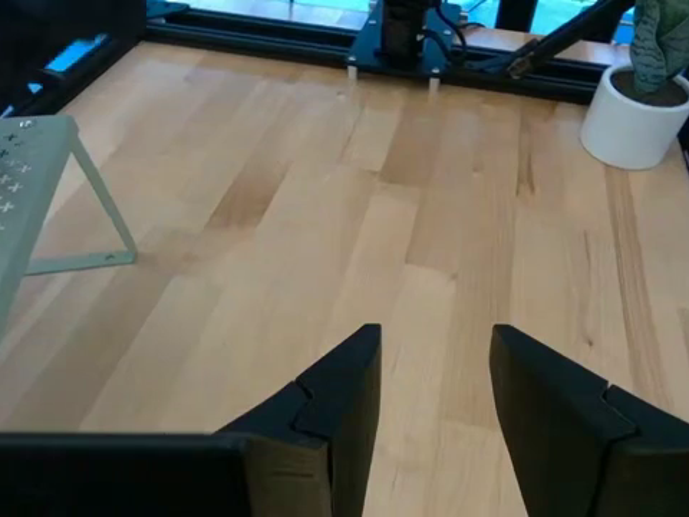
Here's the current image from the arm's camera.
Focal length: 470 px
Query: Compare the depth of the surface at x=348, y=129 and the surface at x=214, y=56; which is closer to the camera?
Result: The surface at x=348, y=129.
Query: Estimate the camera's range to the table at x=429, y=171. Report lengths in cm.
Result: 50.0cm.
Query: Which one is less deep in the scene, the surface at x=513, y=121 or the surface at x=264, y=203?
Result: The surface at x=264, y=203.
Query: Measure the straight-line distance from the surface at x=348, y=129 to the table at x=429, y=171. Report lengths in cm.
Result: 11.6cm.
Query: Is the surface at x=448, y=359 farther from the camera than the surface at x=213, y=50?
Result: No.
Query: What is the distance between the camera and the surface at x=395, y=481, in cm?
Result: 30.4cm.
Query: Determine the distance from the surface at x=214, y=56 to the surface at x=513, y=121. Report lengths in cm.
Result: 41.7cm.
